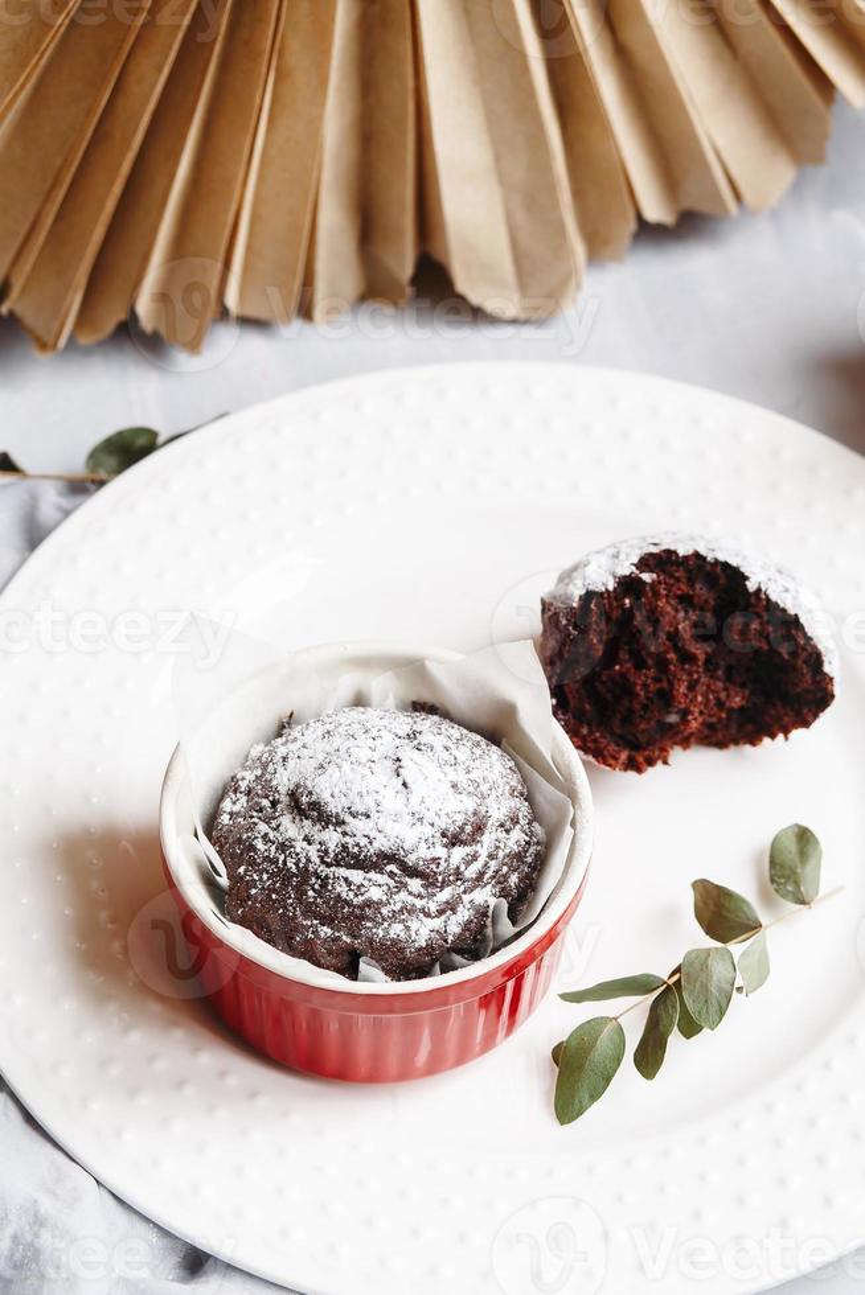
At what distance from the camera does the white parchment paper liner appear? Answer: About 49.8 cm.
Say the depth of the eucalyptus sprig at (x=688, y=979). Answer: About 47.8 cm.
Depth reading at the chocolate muffin at (x=376, y=839)? Answer: About 45.5 cm.
Which sits closer to the camera, the surface at (x=314, y=50) or the green eucalyptus leaf at (x=587, y=1067), in this frame? Answer: The green eucalyptus leaf at (x=587, y=1067).
From the camera, how far is the red ceramic ramekin? Answer: About 44.6 cm.
Estimate how far from the lens the surface at (x=615, y=20) is. Answer: About 62.2 cm.
Compared to the surface at (x=89, y=997), how much farther from the lens is the surface at (x=261, y=562)? Answer: About 9.9 cm.
